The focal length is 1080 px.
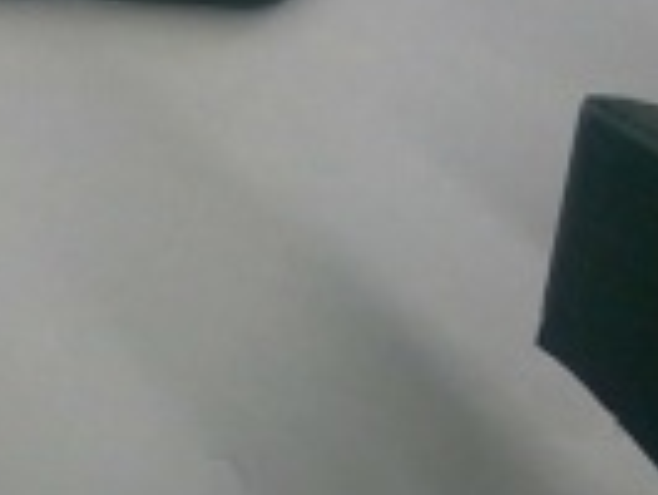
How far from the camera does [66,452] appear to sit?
138mm

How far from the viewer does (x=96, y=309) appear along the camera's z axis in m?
0.145

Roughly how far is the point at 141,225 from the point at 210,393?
2.6 cm

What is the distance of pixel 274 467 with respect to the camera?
0.450ft

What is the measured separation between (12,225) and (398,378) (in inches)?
2.24

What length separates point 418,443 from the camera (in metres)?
0.138

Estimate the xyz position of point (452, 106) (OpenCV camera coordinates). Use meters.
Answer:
(0.016, -0.019, 0.154)

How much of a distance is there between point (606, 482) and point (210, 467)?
4.5 cm

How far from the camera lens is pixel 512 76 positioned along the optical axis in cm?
15.5

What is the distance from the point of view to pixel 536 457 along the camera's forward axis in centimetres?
13.7

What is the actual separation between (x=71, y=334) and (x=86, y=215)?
1.8cm

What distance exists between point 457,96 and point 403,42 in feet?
0.037

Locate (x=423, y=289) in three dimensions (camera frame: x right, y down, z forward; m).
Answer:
(0.011, 0.005, 0.144)

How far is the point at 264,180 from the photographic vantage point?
0.495 ft

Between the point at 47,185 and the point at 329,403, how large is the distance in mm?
50

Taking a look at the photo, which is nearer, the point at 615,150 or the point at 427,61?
the point at 615,150

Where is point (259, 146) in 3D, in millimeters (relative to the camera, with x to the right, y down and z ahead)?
(-10, -14, 153)

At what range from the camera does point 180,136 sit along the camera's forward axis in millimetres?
154

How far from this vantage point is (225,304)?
14.5 centimetres
